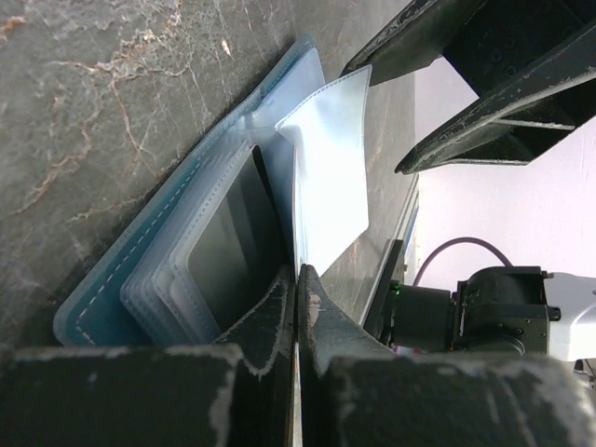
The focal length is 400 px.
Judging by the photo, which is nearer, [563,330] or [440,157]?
[440,157]

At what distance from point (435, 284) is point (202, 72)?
68.8 cm

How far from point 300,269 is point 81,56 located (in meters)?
0.087

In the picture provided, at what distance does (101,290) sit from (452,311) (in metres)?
0.348

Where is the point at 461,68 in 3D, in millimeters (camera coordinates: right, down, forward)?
(80, -76, 195)

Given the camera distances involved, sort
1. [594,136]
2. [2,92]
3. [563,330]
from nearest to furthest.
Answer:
1. [2,92]
2. [563,330]
3. [594,136]

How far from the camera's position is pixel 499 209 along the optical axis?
0.631m

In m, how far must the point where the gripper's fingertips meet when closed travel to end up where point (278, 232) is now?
0.017

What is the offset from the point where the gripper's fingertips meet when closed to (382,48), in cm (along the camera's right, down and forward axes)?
(3.2, -8.5, 0.2)

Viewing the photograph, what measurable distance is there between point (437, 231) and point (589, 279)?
0.351 meters

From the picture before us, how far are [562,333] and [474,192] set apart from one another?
0.352 metres

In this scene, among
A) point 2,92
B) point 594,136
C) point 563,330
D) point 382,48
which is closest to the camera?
point 2,92

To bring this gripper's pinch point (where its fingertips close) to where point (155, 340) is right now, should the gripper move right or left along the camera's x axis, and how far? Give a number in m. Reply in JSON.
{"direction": "left", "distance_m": 0.035}

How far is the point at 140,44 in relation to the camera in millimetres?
98

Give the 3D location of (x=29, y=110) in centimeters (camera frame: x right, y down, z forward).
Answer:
(-5.0, -2.1, 7.5)

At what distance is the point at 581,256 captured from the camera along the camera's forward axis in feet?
2.005

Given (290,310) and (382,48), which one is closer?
(290,310)

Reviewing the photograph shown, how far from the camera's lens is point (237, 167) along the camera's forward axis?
0.121 metres

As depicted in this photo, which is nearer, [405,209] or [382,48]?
[382,48]

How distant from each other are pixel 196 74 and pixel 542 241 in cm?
65.8

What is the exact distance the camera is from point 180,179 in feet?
0.372

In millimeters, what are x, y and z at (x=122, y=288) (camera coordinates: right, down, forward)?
(-40, 15, 93)

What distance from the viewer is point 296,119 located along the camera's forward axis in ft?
0.485

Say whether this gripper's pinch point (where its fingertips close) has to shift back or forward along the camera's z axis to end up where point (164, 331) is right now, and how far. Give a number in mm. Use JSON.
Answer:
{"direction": "back", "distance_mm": 52}

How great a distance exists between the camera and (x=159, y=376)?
0.106 feet

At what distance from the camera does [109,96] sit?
0.299 feet

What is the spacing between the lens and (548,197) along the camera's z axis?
59.3cm
